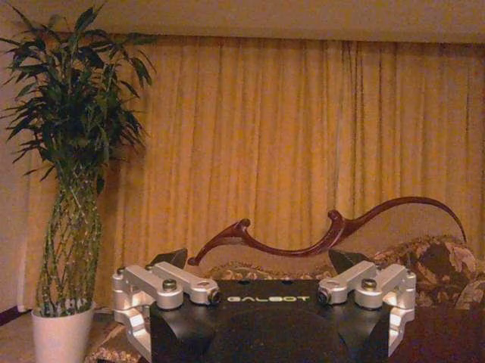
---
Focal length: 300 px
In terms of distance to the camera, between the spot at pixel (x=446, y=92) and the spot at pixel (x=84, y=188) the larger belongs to the spot at pixel (x=446, y=92).
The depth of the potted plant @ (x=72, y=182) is 1.7 m.
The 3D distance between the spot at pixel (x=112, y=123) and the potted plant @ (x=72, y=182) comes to 0.4 m.
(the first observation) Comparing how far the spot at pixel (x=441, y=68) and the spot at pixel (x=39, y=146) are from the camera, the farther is the spot at pixel (x=441, y=68).
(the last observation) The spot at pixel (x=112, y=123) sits 1.8 m from the camera.
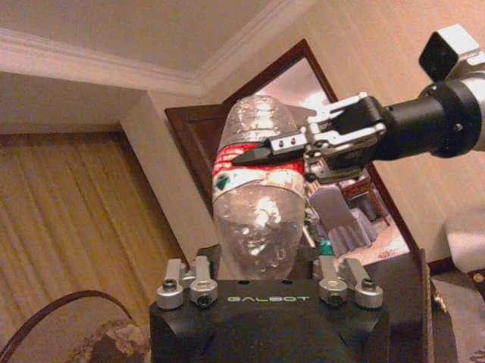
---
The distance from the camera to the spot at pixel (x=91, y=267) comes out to 2.2 m.
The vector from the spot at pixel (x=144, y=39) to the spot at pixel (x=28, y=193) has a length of 1.3 m.
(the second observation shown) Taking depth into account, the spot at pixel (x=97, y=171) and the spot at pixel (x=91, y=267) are 0.8 m apart.
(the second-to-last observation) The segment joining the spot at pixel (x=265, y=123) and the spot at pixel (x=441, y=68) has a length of 1.5 m.
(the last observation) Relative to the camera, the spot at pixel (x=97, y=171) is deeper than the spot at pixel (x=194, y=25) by 0.4 m.
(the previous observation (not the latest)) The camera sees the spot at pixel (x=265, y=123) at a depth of 2.4 m.
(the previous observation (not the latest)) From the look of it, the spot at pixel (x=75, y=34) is 1.7 m from the camera.
